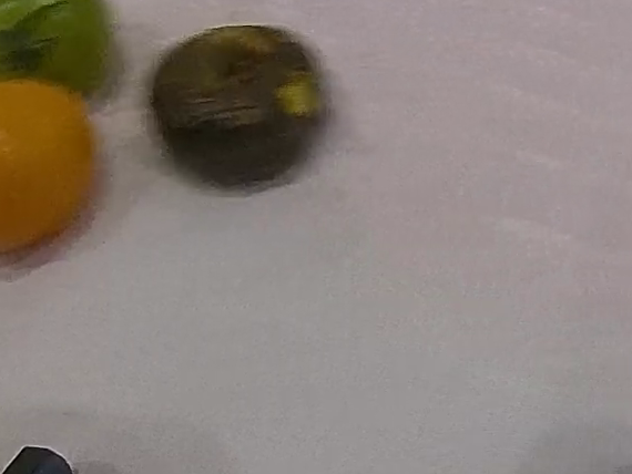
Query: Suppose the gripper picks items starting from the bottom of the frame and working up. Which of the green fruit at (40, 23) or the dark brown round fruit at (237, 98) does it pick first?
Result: the dark brown round fruit
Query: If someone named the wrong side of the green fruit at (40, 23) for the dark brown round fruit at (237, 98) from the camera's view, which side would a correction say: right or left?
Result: right
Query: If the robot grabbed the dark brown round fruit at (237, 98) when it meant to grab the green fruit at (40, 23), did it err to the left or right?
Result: right
